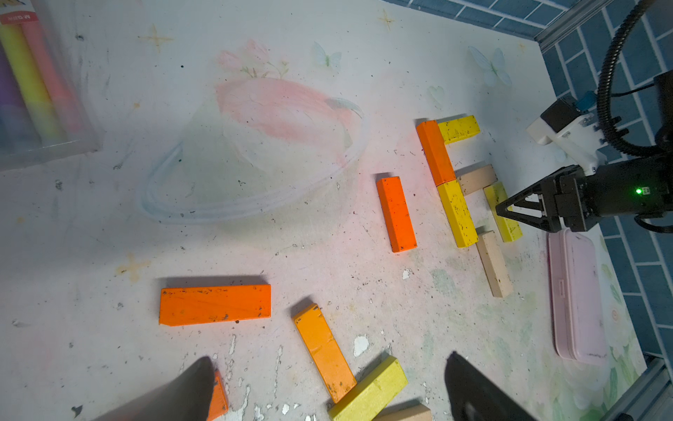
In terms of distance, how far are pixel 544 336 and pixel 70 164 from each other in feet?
2.076

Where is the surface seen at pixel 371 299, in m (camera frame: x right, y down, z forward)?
(0.049, 0.083, 0.276)

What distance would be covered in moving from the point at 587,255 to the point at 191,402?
0.611 metres

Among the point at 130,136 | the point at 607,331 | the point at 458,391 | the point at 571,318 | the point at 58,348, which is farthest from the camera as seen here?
the point at 607,331

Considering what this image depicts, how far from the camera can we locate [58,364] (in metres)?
0.174

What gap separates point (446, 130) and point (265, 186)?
281mm

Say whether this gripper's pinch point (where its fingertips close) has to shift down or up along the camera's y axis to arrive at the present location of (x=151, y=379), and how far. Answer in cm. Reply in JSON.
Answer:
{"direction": "down", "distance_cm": 6.8}

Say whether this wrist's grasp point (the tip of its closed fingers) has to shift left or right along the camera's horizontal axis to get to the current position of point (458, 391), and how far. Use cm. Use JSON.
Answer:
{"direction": "right", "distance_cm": 4.5}

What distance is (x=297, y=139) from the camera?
27.6cm

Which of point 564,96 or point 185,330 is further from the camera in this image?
point 564,96

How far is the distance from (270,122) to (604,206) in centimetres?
38.0

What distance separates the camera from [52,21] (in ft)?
0.689

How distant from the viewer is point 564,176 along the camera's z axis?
27.9 centimetres

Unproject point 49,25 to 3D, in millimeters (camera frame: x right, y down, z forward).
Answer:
(-247, -165, 209)

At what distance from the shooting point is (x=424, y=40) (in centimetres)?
39.6

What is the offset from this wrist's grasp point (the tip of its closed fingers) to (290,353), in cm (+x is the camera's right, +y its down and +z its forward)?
(-3.9, 7.0, 13.9)

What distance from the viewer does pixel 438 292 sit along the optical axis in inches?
12.37

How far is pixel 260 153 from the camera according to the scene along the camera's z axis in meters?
0.257

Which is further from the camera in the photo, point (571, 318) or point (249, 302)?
point (571, 318)

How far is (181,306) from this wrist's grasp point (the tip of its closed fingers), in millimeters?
162

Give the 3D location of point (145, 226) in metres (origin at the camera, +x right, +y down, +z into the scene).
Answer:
(-0.162, 0.002, 0.209)

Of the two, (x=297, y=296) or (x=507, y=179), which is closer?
(x=297, y=296)

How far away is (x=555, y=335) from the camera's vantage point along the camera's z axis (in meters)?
0.384

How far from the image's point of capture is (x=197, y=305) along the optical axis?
20.2 centimetres

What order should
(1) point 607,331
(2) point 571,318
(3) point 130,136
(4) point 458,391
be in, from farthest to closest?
(1) point 607,331 > (2) point 571,318 > (3) point 130,136 > (4) point 458,391

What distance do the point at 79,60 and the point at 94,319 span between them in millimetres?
213

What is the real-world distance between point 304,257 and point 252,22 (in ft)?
0.879
